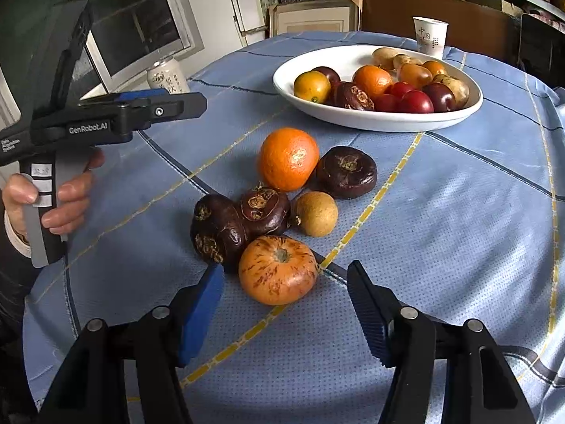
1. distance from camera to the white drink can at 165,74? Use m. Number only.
0.327
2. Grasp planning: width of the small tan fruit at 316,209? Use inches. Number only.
1.0
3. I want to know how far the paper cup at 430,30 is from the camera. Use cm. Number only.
30.7
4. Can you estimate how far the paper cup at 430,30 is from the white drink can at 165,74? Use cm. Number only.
48.5
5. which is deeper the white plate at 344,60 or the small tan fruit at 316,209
white plate
